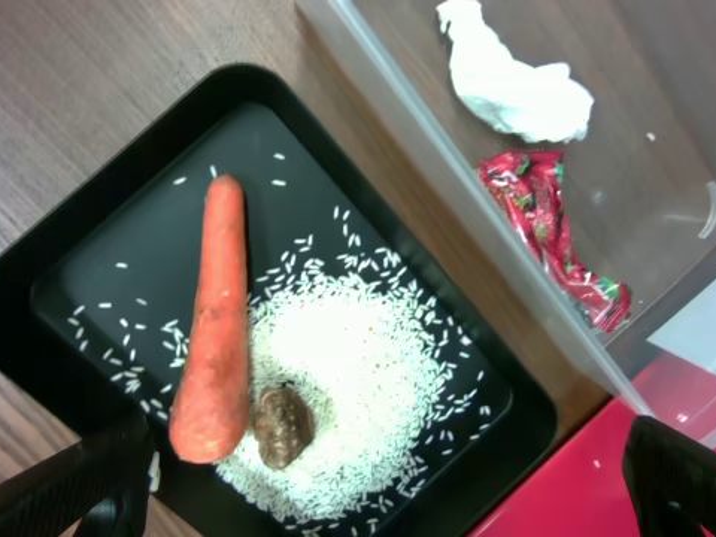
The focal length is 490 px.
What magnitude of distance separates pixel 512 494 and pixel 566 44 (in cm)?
29.4

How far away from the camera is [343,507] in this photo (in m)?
0.304

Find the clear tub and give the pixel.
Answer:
(706, 164)

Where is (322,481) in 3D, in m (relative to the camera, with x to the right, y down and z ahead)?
(-0.021, 0.131, 0.299)

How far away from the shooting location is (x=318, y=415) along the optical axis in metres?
0.293

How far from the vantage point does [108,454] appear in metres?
0.083

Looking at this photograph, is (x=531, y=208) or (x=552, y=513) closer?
(x=531, y=208)

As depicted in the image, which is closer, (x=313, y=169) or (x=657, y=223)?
(x=313, y=169)

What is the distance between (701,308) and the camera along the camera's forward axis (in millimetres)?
284

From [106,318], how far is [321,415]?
13.1cm

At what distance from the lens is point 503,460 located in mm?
287

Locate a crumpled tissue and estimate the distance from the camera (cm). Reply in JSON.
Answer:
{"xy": [512, 82], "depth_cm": 25.1}

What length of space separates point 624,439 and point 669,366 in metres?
0.087

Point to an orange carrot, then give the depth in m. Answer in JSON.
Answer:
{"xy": [214, 343], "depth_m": 0.248}

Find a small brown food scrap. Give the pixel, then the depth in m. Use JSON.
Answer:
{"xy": [278, 425], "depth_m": 0.264}

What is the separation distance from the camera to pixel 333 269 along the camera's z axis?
283 millimetres

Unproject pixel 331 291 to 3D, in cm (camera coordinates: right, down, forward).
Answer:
(-1.5, 1.3, 28.4)

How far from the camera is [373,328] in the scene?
0.290 meters

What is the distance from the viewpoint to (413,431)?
303 mm

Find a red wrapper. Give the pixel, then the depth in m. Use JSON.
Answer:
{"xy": [549, 231], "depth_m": 0.289}

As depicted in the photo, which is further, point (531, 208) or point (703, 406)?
point (531, 208)

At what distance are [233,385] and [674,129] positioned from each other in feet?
1.030

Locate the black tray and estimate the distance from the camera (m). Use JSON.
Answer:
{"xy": [5, 299], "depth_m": 0.254}
